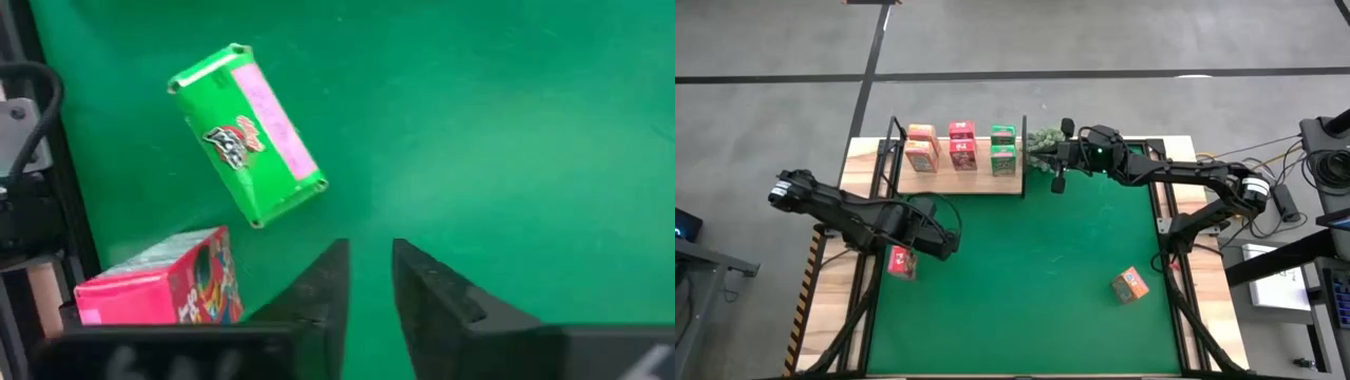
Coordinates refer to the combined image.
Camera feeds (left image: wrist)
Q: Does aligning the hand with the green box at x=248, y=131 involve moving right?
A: Nope
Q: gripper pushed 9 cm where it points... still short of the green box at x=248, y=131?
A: Nope
